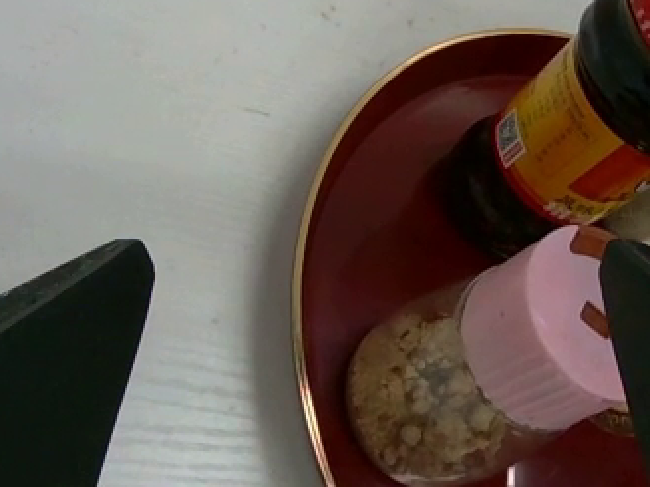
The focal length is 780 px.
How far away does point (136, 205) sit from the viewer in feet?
0.921

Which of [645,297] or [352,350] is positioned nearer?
[645,297]

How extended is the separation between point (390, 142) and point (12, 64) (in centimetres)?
14.8

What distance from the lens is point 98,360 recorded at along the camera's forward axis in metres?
0.134

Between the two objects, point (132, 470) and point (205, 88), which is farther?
point (205, 88)

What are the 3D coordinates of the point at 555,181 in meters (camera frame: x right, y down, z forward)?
(0.081, -0.022, 0.267)

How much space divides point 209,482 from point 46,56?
0.534 ft

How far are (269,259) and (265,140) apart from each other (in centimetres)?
5.1

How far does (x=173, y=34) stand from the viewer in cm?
31.4

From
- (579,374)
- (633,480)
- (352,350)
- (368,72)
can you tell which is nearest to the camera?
(579,374)

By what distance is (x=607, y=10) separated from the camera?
0.741 feet

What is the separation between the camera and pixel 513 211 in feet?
0.946

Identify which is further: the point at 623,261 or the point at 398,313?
the point at 398,313

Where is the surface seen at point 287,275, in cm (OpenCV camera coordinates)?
(-1.3, 1.1, 29.1)

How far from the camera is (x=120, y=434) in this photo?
0.823ft

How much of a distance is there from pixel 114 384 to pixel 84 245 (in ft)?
0.450

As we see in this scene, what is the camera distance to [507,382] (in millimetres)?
197

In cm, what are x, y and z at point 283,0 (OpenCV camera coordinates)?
(-1.8, -10.8, 34.1)

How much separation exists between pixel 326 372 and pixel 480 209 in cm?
8.7

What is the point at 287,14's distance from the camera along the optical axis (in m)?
0.338

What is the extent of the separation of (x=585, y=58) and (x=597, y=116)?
1.9 cm

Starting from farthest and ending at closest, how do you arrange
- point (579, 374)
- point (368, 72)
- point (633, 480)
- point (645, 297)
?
point (368, 72), point (633, 480), point (579, 374), point (645, 297)

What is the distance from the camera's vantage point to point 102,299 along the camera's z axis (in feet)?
0.443
